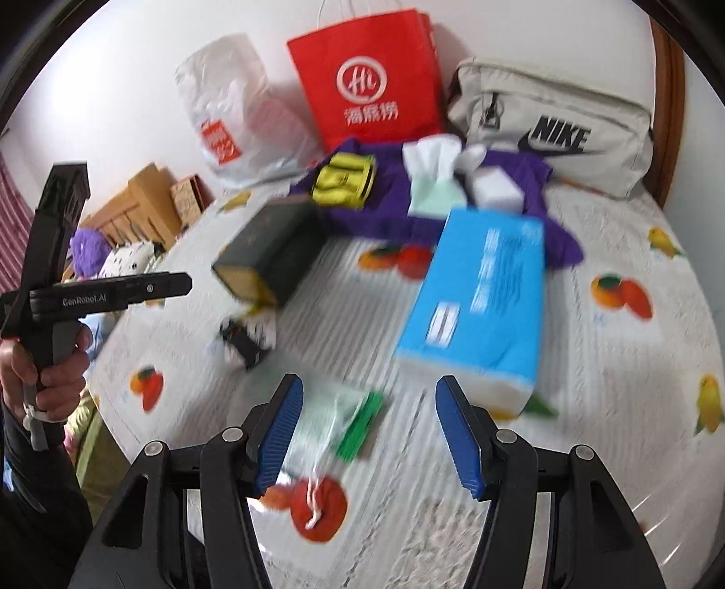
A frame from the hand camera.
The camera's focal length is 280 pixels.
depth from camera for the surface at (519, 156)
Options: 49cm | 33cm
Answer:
33cm
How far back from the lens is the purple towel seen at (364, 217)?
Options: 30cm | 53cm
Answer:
30cm
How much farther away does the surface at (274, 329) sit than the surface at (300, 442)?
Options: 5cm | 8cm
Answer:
8cm
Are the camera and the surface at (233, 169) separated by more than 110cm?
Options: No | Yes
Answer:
No
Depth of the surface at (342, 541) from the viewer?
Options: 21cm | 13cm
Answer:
13cm
